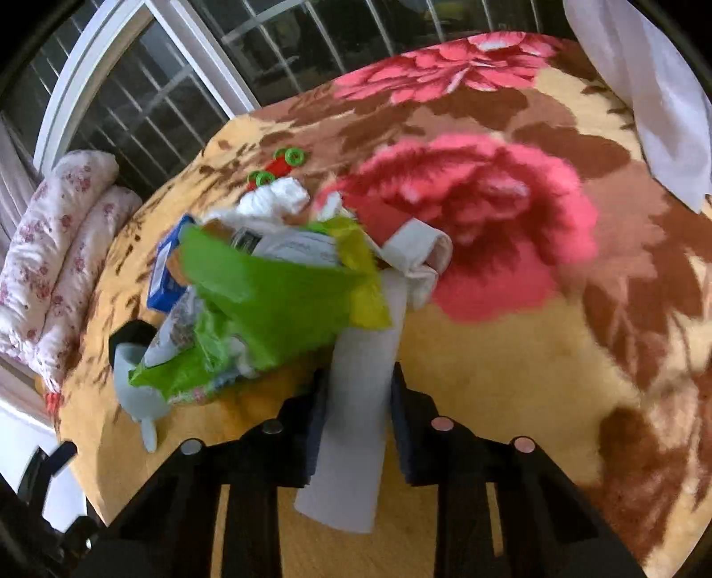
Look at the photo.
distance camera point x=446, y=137 Close to 194 mm.
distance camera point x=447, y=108 Close to 217 mm.
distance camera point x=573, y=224 Close to 123 mm.
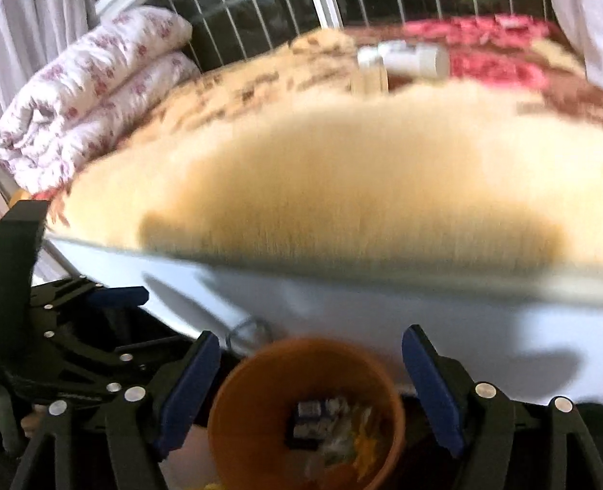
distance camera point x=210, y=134 Close to 305 mm.
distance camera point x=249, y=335 Close to 470 mm.
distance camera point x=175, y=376 Close to 82 mm.
